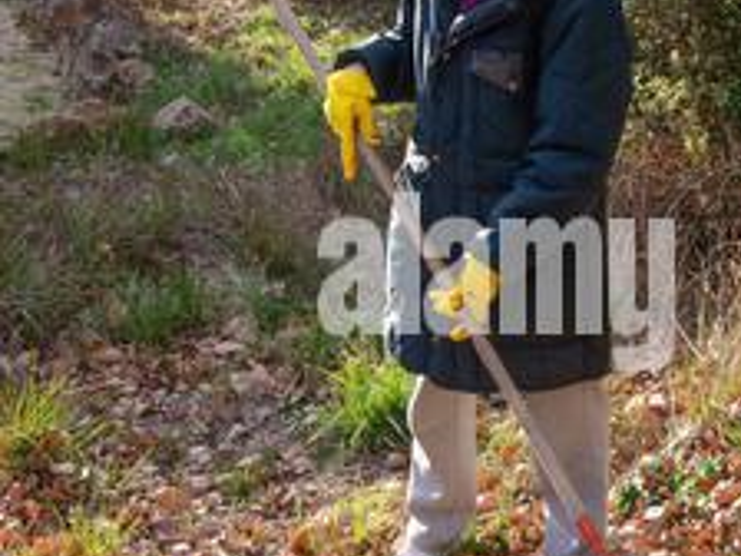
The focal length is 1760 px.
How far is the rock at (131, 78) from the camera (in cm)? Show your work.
Edge pixels: (108, 76), (154, 76)
Physical span ≈ 22.5 cm
Span in the image = 154 − 108 = 46 px
Depth = focal length × physical span / span in the image = 1760 × 22.5 / 46 = 860.9 cm
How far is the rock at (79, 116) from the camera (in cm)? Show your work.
Edge pixels: (37, 122), (121, 115)
Physical span ≈ 38.0 cm
Span in the image = √((121 − 37)² + (122 − 115)²) = 84 px
Depth = focal length × physical span / span in the image = 1760 × 38.0 / 84 = 796.2 cm
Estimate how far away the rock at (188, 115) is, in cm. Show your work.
Edge pixels: (152, 119), (216, 119)
Physical span ≈ 29.1 cm
Span in the image = 216 − 152 = 64 px
Depth = focal length × physical span / span in the image = 1760 × 29.1 / 64 = 800.2 cm
